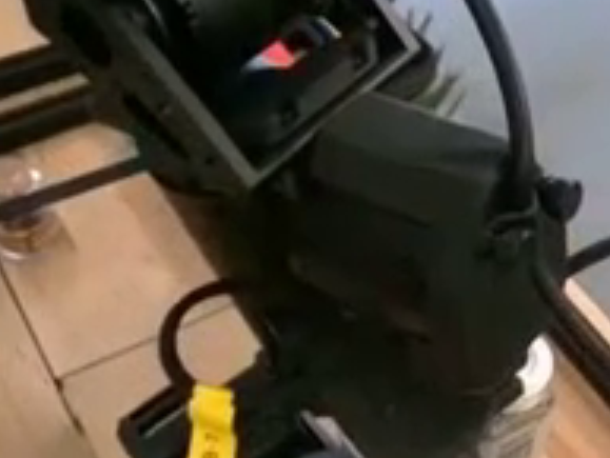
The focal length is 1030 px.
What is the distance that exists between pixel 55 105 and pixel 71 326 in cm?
19.7

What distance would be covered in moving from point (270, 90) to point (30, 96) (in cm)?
57.1

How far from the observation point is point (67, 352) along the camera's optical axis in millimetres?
680

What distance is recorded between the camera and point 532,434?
499 millimetres

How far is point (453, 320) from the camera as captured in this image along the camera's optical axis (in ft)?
0.914

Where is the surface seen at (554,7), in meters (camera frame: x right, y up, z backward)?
(0.543, 0.479, -2.194)

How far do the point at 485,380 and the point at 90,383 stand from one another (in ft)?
1.186

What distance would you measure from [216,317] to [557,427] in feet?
0.718

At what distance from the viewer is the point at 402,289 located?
0.935 feet

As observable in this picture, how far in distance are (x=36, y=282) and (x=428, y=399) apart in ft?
1.436

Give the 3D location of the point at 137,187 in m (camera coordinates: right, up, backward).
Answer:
(-0.112, 0.027, -0.770)

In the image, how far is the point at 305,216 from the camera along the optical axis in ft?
0.999

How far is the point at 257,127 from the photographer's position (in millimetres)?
287

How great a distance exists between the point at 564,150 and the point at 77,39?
1698 mm

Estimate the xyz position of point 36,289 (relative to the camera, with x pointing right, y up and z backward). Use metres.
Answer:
(-0.168, -0.041, -0.715)

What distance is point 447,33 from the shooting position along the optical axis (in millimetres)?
2159

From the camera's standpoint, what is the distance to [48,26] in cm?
30.2

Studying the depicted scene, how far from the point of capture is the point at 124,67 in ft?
0.947
